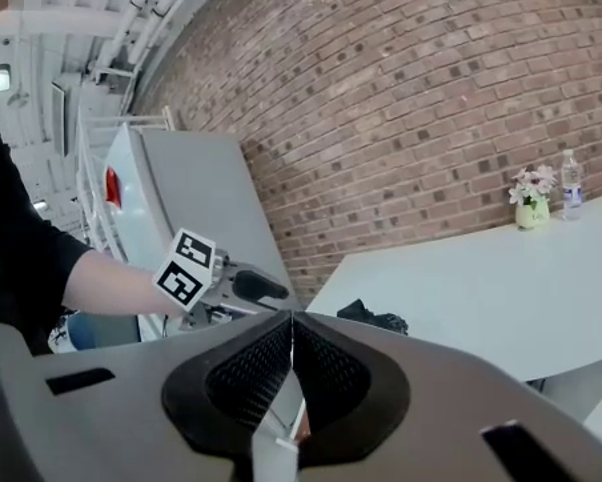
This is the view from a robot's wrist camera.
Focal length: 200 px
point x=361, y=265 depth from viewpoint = 80.6 centimetres.
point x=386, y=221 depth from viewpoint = 80.8 centimetres.
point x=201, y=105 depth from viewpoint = 102.7 centimetres.
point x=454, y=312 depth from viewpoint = 40.2 centimetres.
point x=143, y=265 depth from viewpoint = 71.9 centimetres.
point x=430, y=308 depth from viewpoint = 45.1 centimetres.
